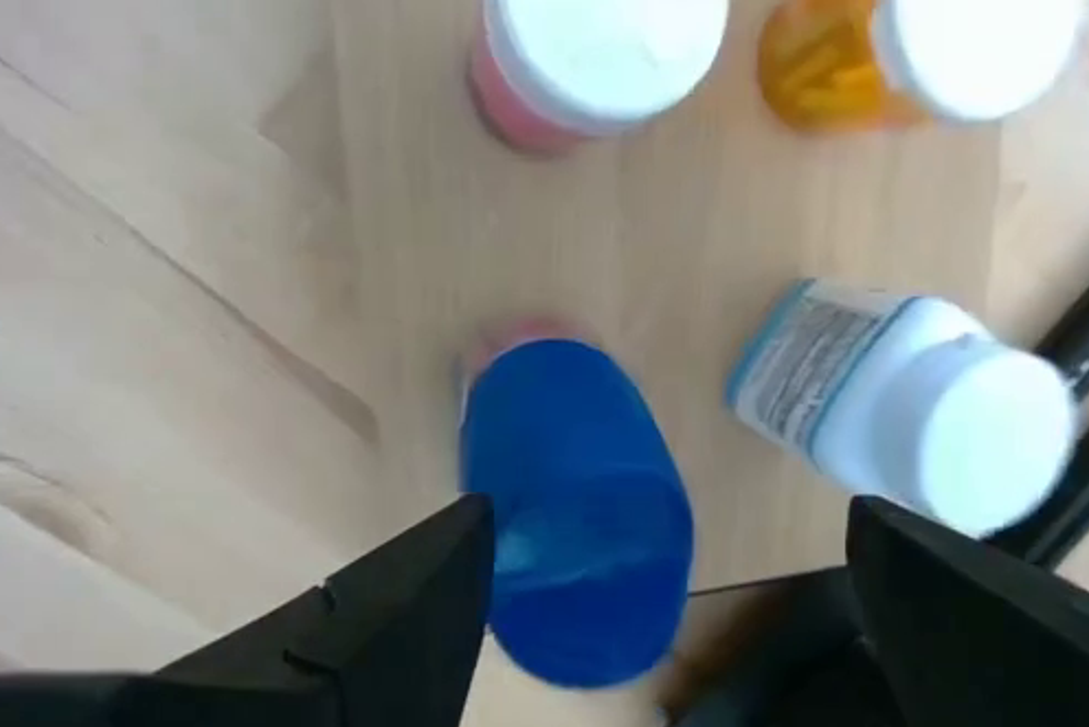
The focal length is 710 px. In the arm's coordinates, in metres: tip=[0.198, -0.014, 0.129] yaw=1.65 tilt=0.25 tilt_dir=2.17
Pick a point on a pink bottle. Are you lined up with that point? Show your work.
Pink bottle: at (600, 53)
Going straight down, the gripper lands at: (653, 491)
Offset right in the picture: about -0.007 m
Offset up in the picture: about 0.071 m
Picture right, in the arm's axes = (cos(yaw), sin(yaw)) = (cos(1.65), sin(1.65)) = (-0.079, 0.997)
Picture up, in the arm's axes = (-sin(yaw), cos(yaw)) = (-0.997, -0.079)
Move = offset right * picture right + offset up * picture up = -0.007 * (-0.079, 0.997) + 0.071 * (-0.997, -0.079) = (-0.070, -0.013) m
Goal = tip + move = (0.198, -0.014) + (-0.070, -0.013) = (0.128, -0.027) m
Distance to move = sqrt((-0.070)^2 + (-0.013)^2) = 0.071 m
Lined up (within 0.02 m)? 0.071 >= 0.02, so no
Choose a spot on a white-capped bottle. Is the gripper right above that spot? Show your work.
White-capped bottle: at (925, 407)
Going straight down, the gripper lands at: (653, 491)
Offset right in the picture: about 0.060 m
Offset up in the picture: about 0.009 m
Picture right, in the arm's axes = (cos(yaw), sin(yaw)) = (cos(1.65), sin(1.65)) = (-0.079, 0.997)
Picture up, in the arm's axes = (-sin(yaw), cos(yaw)) = (-0.997, -0.079)
Move = offset right * picture right + offset up * picture up = 0.060 * (-0.079, 0.997) + 0.009 * (-0.997, -0.079) = (-0.014, 0.059) m
Goal = tip + move = (0.198, -0.014) + (-0.014, 0.059) = (0.184, 0.045) m
Distance to move = sqrt((-0.014)^2 + 0.059^2) = 0.061 m
Lined up (within 0.02 m)? 0.061 >= 0.02, so no
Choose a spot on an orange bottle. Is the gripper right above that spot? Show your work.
Orange bottle: at (815, 64)
Going straight down, the gripper lands at: (653, 491)
Offset right in the picture: about 0.058 m
Offset up in the picture: about 0.084 m
Picture right, in the arm's axes = (cos(yaw), sin(yaw)) = (cos(1.65), sin(1.65)) = (-0.079, 0.997)
Picture up, in the arm's axes = (-sin(yaw), cos(yaw)) = (-0.997, -0.079)
Move = offset right * picture right + offset up * picture up = 0.058 * (-0.079, 0.997) + 0.084 * (-0.997, -0.079) = (-0.088, 0.051) m
Goal = tip + move = (0.198, -0.014) + (-0.088, 0.051) = (0.110, 0.037) m
Distance to move = sqrt((-0.088)^2 + 0.051^2) = 0.102 m
Lined up (within 0.02 m)? 0.102 >= 0.02, so no
